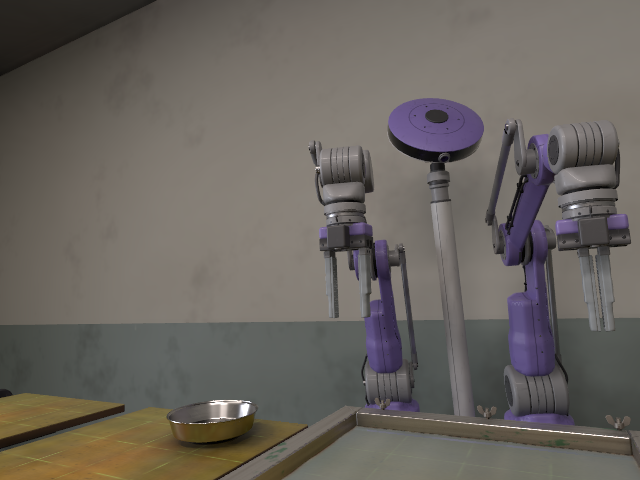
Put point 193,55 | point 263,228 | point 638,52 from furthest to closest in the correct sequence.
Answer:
point 193,55
point 263,228
point 638,52

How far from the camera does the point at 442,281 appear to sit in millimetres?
1123

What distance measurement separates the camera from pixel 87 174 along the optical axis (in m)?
2.320

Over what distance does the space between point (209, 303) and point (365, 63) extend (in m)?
1.146

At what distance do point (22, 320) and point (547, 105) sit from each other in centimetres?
277.5

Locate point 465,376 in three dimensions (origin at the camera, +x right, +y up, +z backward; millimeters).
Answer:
(373, -350, -1116)

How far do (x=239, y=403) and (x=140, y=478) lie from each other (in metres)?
0.246

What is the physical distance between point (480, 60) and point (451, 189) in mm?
430

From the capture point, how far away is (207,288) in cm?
186.1

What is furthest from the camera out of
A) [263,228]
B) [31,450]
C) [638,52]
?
[263,228]

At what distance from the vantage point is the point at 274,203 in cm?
174.2

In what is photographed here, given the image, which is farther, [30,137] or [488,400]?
[30,137]

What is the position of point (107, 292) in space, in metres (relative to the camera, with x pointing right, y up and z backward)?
(-1.052, -0.260, -2.156)

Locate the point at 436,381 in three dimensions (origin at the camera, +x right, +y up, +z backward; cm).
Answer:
(37.0, -45.0, -138.4)

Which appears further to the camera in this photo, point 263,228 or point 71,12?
point 71,12

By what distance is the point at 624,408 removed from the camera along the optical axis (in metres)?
1.154

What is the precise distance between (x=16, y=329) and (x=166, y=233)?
4.110 feet

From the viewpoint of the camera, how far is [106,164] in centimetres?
225.4

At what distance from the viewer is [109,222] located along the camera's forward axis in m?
2.199

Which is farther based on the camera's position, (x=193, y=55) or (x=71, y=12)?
(x=71, y=12)

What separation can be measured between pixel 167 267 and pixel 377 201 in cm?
103.4

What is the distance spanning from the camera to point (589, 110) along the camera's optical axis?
49.60 inches

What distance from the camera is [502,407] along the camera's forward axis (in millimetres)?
1290
